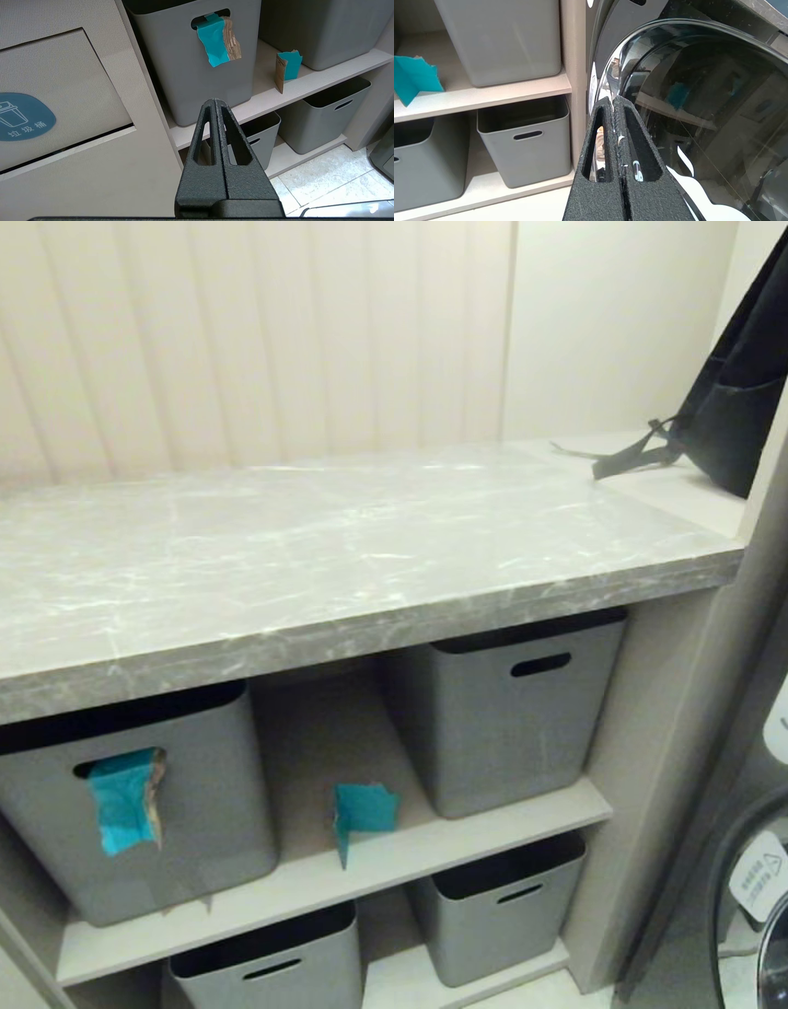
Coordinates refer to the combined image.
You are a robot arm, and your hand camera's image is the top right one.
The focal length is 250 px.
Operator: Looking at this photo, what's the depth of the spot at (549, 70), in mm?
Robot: 659 mm
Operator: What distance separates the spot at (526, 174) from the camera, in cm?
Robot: 84.4 cm
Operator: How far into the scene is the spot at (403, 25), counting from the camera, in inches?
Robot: 32.6 in
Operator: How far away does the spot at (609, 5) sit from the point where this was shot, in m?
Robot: 0.317 m
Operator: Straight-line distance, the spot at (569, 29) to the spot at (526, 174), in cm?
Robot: 51.8 cm
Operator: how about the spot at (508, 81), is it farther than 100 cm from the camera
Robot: no
